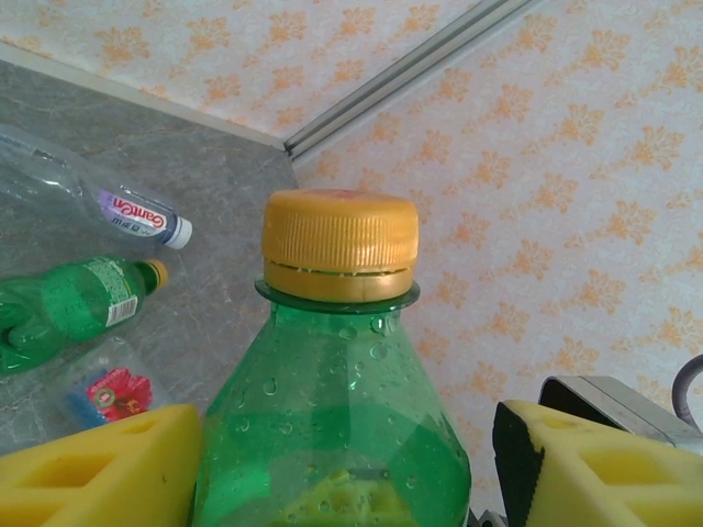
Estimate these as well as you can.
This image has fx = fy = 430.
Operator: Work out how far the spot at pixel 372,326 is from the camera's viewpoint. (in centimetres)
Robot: 8.1 cm
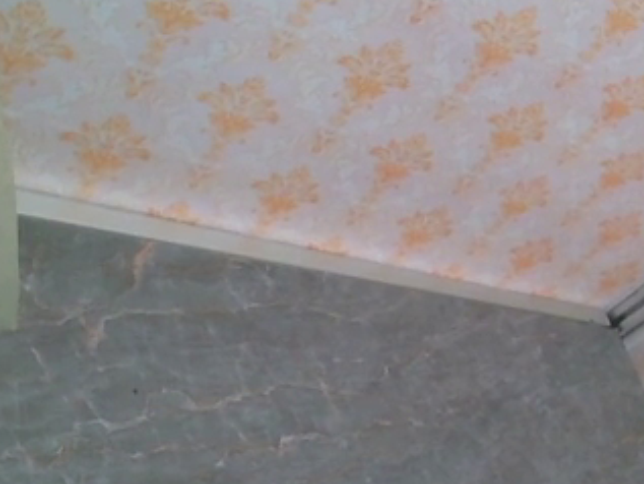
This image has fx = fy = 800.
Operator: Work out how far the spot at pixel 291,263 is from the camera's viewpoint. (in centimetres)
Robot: 65.7 cm
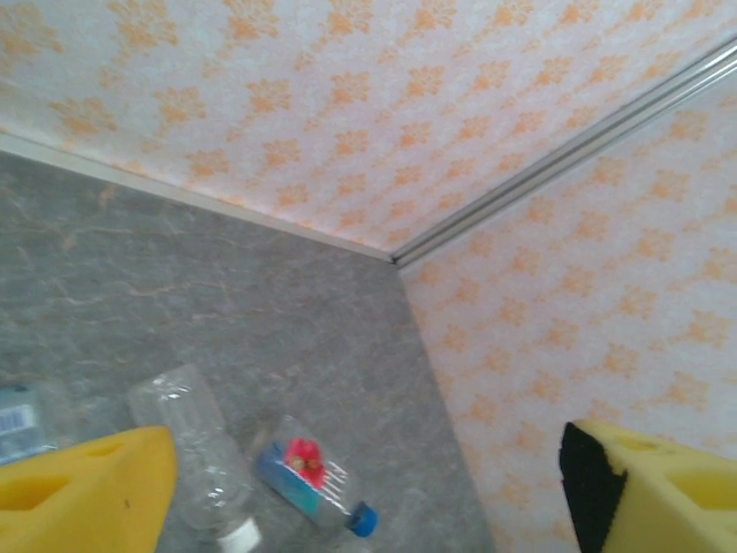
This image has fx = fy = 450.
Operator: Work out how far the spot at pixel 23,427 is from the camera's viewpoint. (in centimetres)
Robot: 28.0 cm
